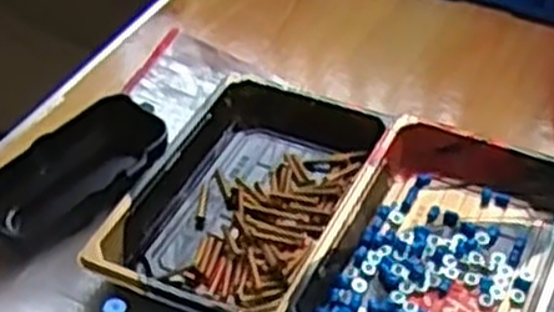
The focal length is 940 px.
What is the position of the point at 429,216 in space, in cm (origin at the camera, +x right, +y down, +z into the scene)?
(8.0, 3.2, 49.4)

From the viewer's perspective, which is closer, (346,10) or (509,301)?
(509,301)

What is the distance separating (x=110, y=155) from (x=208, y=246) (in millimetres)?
82

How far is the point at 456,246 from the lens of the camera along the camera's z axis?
1.568 feet

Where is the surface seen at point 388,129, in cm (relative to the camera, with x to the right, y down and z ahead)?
(6.1, -1.5, 51.7)

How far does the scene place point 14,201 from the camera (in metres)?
0.506

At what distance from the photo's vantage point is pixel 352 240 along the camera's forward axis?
0.476 metres

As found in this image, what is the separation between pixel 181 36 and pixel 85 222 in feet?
0.534

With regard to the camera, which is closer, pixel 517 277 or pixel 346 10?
pixel 517 277

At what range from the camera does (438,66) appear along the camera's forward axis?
0.599 metres

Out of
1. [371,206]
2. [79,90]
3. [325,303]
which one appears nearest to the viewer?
[325,303]

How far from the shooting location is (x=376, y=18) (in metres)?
0.645

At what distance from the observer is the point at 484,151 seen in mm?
526

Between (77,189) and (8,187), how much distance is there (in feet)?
0.120

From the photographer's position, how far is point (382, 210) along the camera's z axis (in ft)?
1.636

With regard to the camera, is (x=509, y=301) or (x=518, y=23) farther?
(x=518, y=23)

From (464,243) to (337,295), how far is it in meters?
0.074

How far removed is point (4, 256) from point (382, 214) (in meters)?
0.198

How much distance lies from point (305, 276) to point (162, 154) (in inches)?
4.69

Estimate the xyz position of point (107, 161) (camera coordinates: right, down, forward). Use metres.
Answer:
(-0.093, 0.003, 0.522)

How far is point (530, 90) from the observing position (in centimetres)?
57.4

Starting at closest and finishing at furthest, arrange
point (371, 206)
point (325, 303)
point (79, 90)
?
point (325, 303) → point (371, 206) → point (79, 90)

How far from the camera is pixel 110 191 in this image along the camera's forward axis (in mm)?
502
